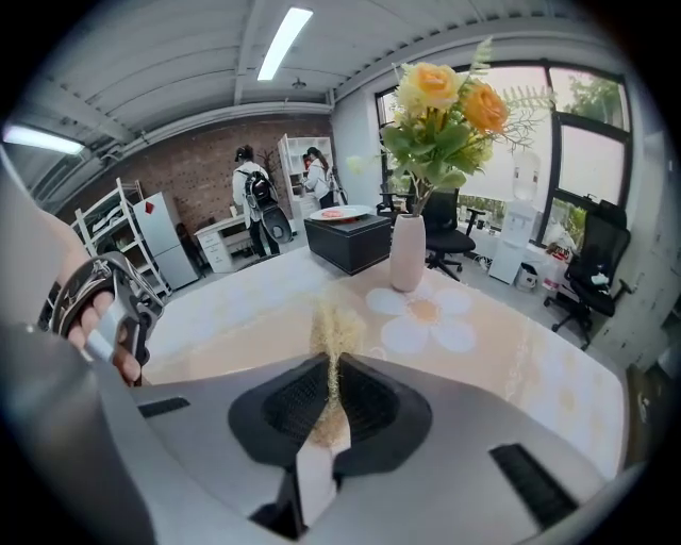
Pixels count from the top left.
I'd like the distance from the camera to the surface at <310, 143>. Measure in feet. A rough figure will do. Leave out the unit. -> 8
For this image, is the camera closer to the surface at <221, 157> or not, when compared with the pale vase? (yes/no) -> no
